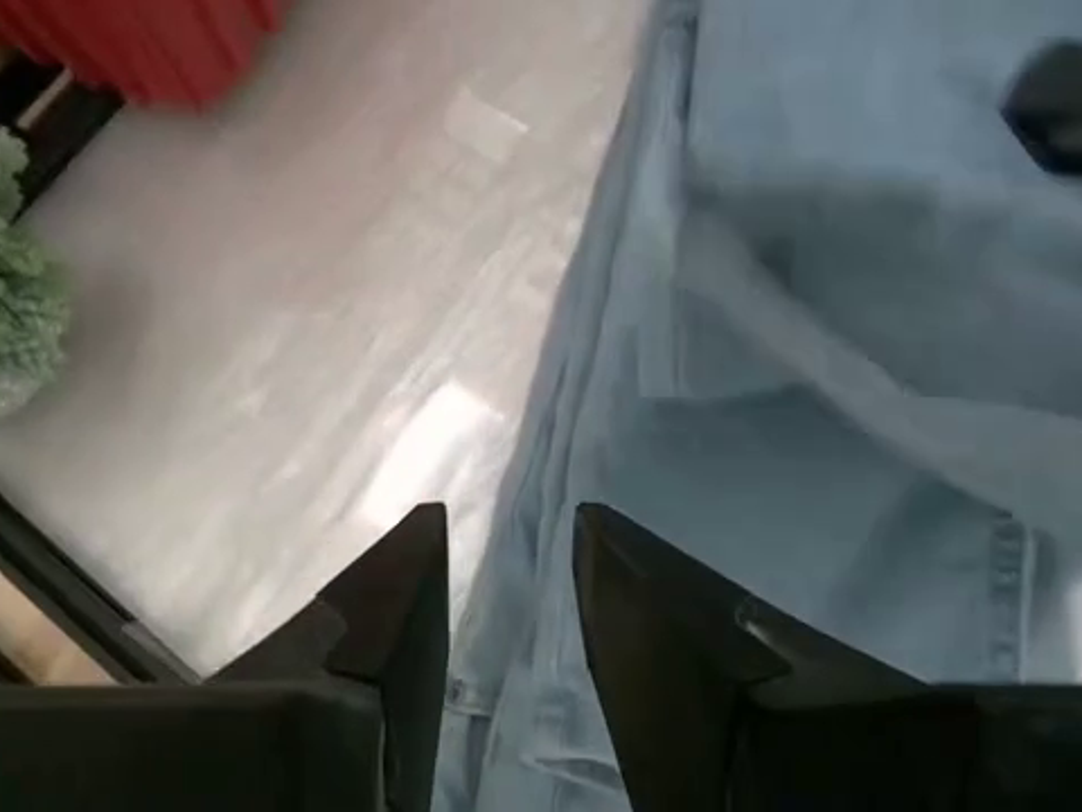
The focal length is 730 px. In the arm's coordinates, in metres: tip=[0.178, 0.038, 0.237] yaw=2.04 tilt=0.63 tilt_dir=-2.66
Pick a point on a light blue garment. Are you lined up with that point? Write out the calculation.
Light blue garment: pixel (778, 393)
Going straight down, the gripper lands at: (472, 593)
Offset right in the picture ≈ 0.136 m
Offset up in the picture ≈ 0.085 m
Picture right, in the arm's axes = (cos(yaw), sin(yaw)) = (cos(2.04), sin(2.04)) = (-0.452, 0.892)
Picture up, in the arm's axes = (-sin(yaw), cos(yaw)) = (-0.892, -0.452)
Move = offset right × picture right + offset up × picture up = 0.136 × (-0.452, 0.892) + 0.085 × (-0.892, -0.452) = (-0.137, 0.083) m
Target = tip + move = (0.178, 0.038) + (-0.137, 0.083) = (0.041, 0.121) m
Distance to move = √((-0.137)² + 0.083²) = 0.160 m
Lined up (within 0.02 m)? 0.160 ≥ 0.02, so no
